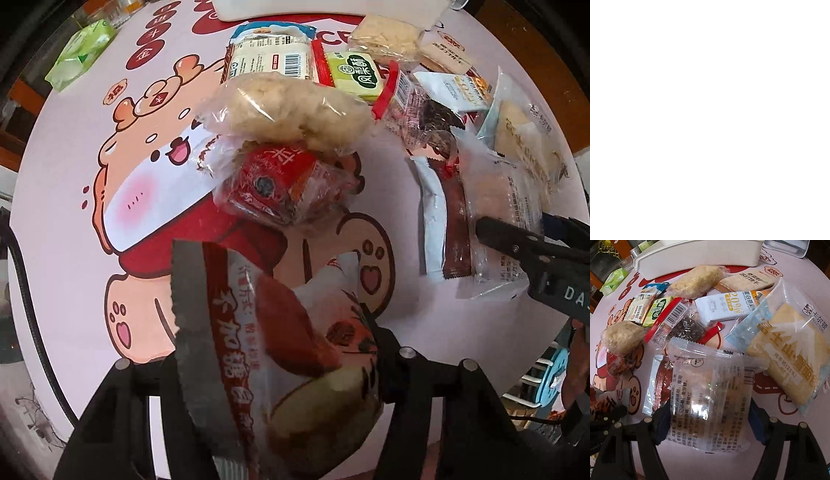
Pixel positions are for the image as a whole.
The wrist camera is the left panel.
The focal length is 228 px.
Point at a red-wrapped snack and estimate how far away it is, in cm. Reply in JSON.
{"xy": [280, 185], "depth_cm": 9.8}
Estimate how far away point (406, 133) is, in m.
0.139
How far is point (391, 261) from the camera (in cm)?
13.0
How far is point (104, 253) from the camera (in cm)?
12.7
